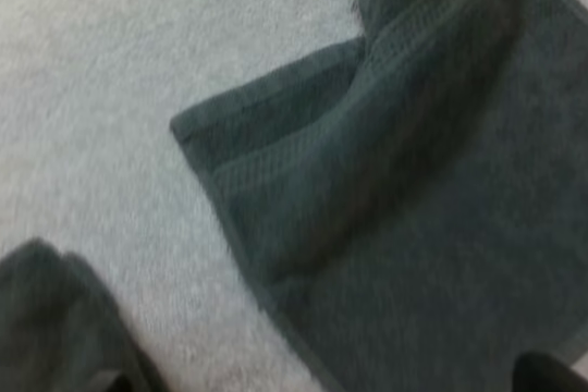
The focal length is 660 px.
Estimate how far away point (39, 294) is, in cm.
34.3
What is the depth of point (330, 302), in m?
0.394
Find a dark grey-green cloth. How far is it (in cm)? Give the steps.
Location: (414, 183)
Edge pixels: (334, 46), (585, 350)
Size in the image = sqrt((585 - 334)^2 + (350 - 46)^2) = 394 px
True size ≈ 24.1 cm
Depth = focal length * true size / size in the image = 660 * 24.1 / 394 = 40.4 cm
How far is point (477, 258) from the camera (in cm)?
39.4
